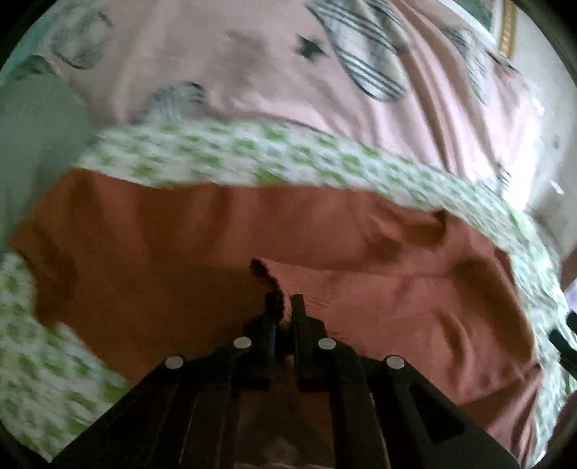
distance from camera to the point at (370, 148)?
About 32.2 cm from the camera.
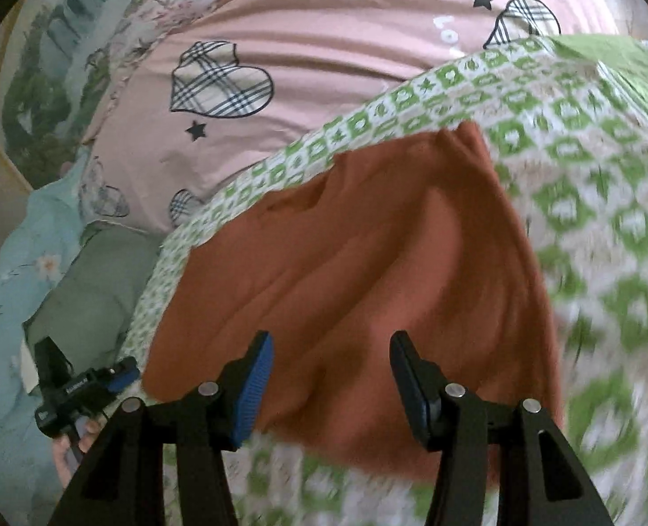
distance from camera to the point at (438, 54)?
About 31.4 cm from the camera.
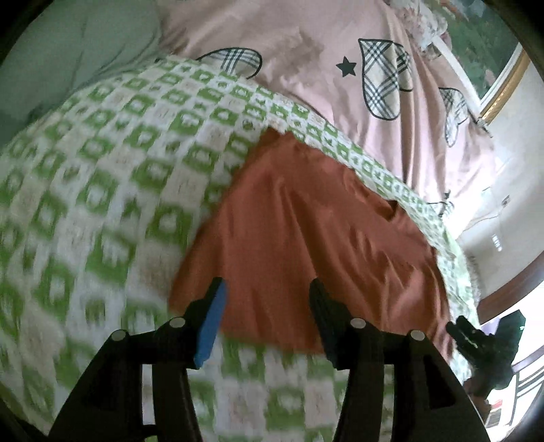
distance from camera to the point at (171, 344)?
About 6.2 cm from the camera.
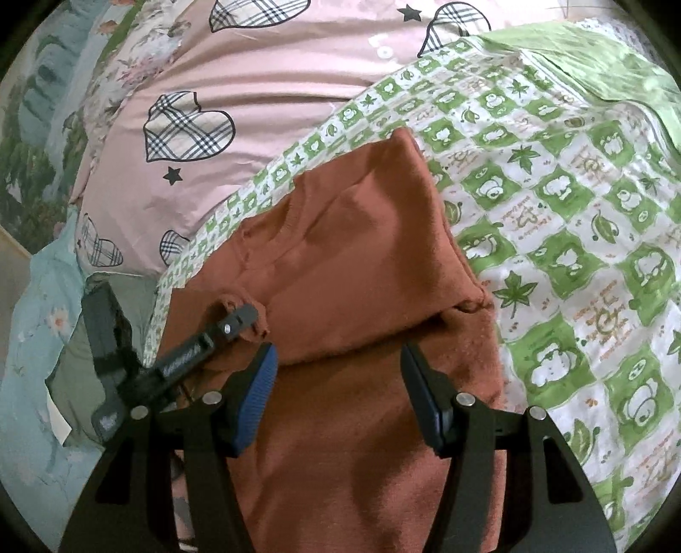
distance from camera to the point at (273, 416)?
About 21.3 cm from the camera.
